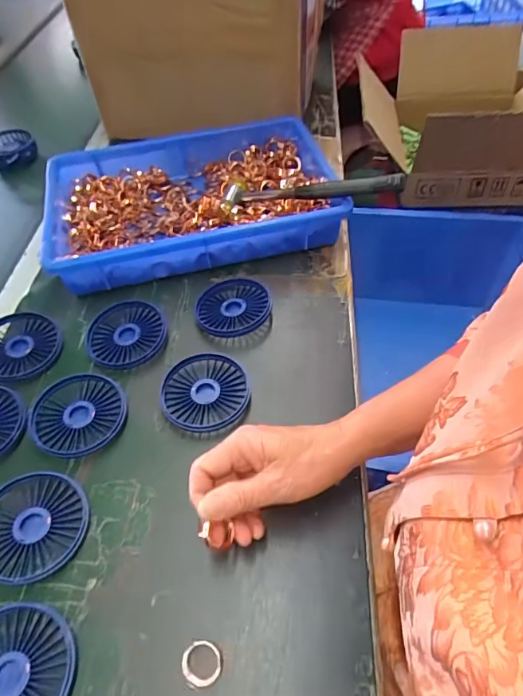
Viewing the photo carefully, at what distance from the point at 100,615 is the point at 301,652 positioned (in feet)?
0.500

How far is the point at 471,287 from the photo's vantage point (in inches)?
38.15

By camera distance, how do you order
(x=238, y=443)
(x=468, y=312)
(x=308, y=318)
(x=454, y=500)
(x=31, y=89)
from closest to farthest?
(x=454, y=500), (x=238, y=443), (x=308, y=318), (x=468, y=312), (x=31, y=89)

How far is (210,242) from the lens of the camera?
518mm

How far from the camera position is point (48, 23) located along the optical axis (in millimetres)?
1651

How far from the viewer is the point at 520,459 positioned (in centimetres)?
23.1

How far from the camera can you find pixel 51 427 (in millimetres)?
426

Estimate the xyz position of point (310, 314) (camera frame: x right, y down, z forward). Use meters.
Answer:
(0.056, -0.038, 0.518)

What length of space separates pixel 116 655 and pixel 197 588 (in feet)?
0.228

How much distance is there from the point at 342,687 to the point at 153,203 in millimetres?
580

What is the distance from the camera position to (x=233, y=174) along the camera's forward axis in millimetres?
641

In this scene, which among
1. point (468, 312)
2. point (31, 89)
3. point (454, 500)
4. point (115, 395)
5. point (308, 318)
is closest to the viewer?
point (454, 500)

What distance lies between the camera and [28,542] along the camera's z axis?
36.5 cm

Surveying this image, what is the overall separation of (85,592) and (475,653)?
283 millimetres

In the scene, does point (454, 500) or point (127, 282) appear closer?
point (454, 500)

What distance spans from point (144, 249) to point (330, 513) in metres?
0.334

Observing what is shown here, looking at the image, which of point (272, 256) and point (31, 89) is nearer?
point (272, 256)

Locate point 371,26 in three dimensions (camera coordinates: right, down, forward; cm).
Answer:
(27.6, -81.1, 113.4)

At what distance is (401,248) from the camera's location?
88.5 centimetres

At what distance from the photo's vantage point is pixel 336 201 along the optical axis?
0.545 metres

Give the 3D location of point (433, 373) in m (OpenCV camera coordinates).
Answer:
(0.147, 0.022, 0.385)

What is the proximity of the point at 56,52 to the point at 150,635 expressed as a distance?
210.8cm

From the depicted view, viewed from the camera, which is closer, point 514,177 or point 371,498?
point 371,498
